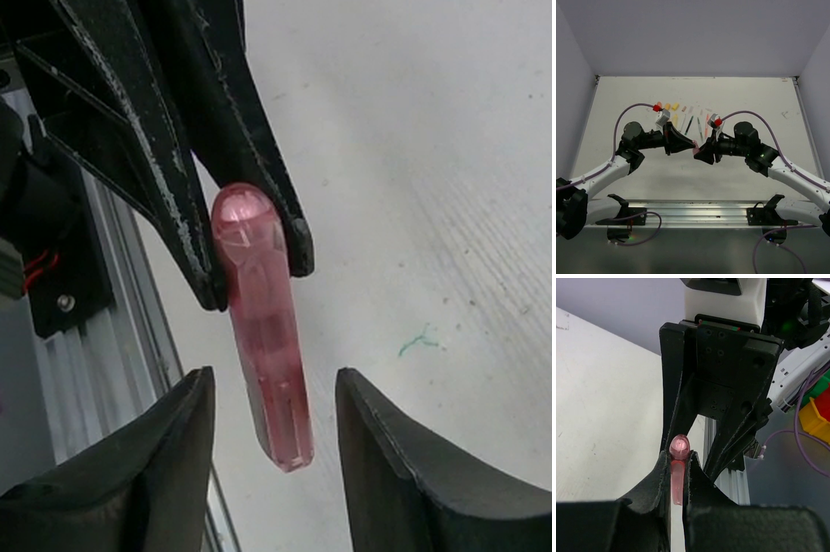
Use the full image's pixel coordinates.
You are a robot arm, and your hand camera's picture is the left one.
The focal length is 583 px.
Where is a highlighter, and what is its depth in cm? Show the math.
Location: (271, 354)
Edges: (235, 333), (296, 320)
Apparent size = √((296 - 235)² + (333 - 320)²) = 62 px
Physical size ≈ 1.2 cm
Depth = focal length · physical size / apparent size = 583 · 1.2 / 62 = 11.3 cm
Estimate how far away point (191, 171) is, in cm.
10.6
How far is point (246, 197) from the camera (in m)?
0.103
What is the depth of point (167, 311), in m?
0.423
